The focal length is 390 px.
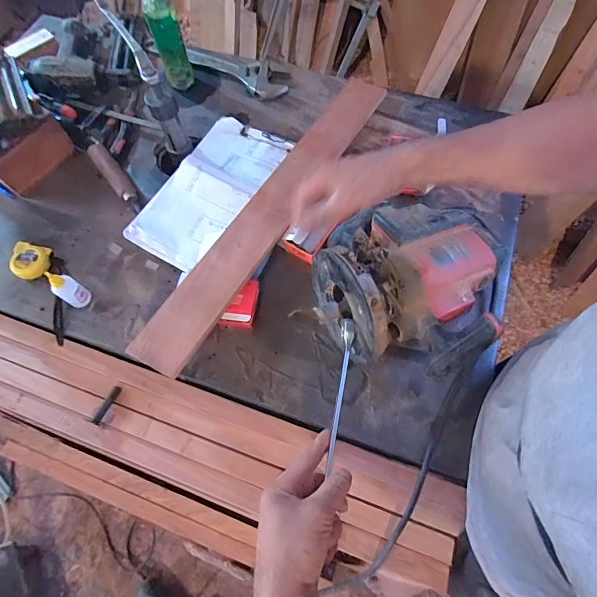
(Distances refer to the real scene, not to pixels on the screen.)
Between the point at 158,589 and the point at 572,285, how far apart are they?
5.365 feet

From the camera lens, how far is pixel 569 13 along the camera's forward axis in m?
1.183

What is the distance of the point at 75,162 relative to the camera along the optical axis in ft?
2.452

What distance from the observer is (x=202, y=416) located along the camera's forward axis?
576mm

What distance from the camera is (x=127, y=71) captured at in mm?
779

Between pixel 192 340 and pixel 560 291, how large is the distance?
1390mm

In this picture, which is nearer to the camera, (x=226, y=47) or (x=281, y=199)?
(x=281, y=199)

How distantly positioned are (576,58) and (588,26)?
89mm

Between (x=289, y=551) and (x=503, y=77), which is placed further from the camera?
(x=503, y=77)

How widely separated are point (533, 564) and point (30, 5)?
273.0 cm

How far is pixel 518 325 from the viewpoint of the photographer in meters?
1.412

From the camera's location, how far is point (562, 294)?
139.4cm

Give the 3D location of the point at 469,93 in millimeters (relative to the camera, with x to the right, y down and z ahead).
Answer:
(648, -774, 1473)

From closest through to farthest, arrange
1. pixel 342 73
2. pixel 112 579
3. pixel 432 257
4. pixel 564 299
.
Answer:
pixel 432 257
pixel 112 579
pixel 564 299
pixel 342 73

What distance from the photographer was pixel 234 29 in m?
1.421

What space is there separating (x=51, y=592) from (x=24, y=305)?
1.011 m

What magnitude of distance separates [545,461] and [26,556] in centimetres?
144.2

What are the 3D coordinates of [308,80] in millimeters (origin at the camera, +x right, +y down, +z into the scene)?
(21, -450, 803)

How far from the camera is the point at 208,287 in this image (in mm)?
587

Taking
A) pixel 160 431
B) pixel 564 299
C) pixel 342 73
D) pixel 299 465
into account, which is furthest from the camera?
pixel 342 73

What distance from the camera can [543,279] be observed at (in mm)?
1473

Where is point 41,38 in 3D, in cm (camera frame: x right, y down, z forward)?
(-54.2, -54.8, 82.1)

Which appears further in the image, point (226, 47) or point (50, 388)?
point (226, 47)
